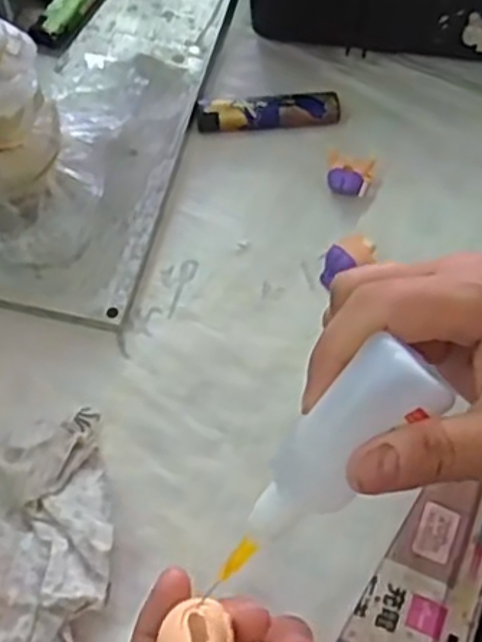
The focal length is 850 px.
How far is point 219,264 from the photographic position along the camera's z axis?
44.1 centimetres

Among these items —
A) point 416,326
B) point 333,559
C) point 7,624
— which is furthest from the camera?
point 333,559

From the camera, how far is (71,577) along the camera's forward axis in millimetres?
358

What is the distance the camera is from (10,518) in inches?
14.92

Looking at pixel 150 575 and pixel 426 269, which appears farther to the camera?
pixel 150 575

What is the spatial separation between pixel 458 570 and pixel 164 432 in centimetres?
14.4

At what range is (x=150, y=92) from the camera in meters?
0.474

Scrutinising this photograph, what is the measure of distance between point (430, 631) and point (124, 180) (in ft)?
0.858

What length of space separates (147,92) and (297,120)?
85 mm

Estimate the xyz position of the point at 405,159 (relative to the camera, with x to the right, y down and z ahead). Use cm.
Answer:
(9.2, -9.1, 46.8)

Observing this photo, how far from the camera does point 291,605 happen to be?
14.61 inches

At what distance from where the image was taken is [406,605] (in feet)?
1.227

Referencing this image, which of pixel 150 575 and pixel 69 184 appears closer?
pixel 150 575

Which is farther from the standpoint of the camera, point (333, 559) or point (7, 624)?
point (333, 559)

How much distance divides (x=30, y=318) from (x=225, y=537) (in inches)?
5.58

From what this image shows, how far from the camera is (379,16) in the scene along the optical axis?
46.4 centimetres

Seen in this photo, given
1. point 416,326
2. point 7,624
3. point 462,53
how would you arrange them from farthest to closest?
point 462,53
point 7,624
point 416,326

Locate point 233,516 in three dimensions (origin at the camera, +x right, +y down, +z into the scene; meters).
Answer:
(-0.002, 0.084, 0.387)

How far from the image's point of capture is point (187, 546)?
1.254 ft

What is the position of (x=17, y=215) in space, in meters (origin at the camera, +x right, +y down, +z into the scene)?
(-0.110, -0.054, 0.428)

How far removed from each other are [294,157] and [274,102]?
35 millimetres

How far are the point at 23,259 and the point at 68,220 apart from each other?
0.029 meters

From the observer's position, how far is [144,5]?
1.653 feet
